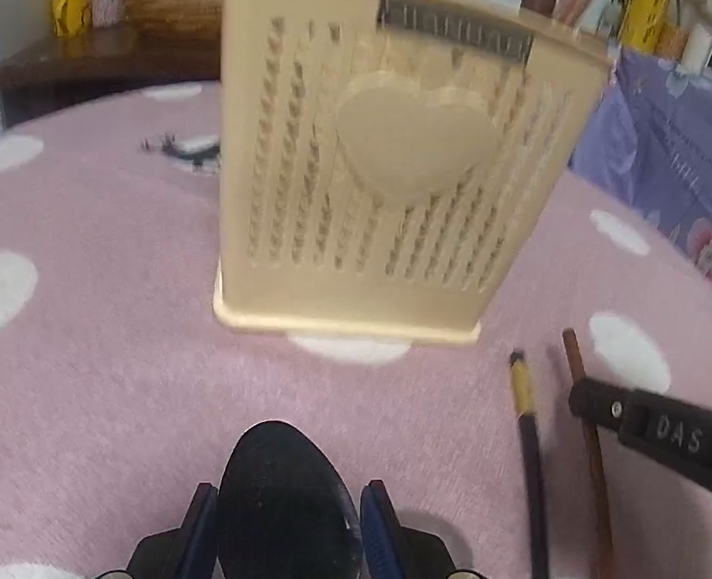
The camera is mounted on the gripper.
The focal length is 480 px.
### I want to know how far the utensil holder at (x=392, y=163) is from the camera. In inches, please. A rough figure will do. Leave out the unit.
7

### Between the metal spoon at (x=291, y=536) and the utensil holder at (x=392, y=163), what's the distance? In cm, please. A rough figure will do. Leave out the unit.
13

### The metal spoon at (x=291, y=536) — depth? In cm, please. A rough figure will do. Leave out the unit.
10

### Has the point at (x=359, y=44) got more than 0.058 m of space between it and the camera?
yes

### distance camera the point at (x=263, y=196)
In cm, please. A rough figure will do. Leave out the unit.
17

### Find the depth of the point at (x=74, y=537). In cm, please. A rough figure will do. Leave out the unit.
12

